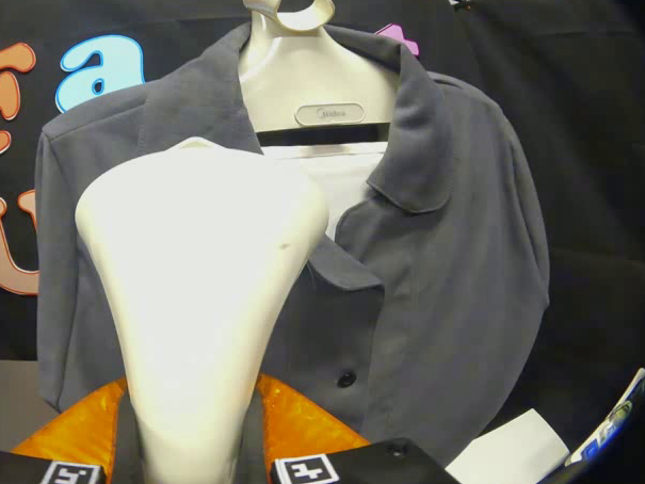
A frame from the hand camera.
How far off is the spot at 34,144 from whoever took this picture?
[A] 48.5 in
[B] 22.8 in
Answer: B
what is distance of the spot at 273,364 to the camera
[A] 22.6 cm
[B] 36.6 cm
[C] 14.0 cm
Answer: A
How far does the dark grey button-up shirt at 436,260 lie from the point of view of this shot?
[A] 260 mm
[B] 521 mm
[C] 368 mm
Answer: A
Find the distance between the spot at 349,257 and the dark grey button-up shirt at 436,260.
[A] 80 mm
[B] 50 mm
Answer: A
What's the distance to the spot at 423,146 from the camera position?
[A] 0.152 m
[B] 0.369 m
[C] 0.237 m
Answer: C
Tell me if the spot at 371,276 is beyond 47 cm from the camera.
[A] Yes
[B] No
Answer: B
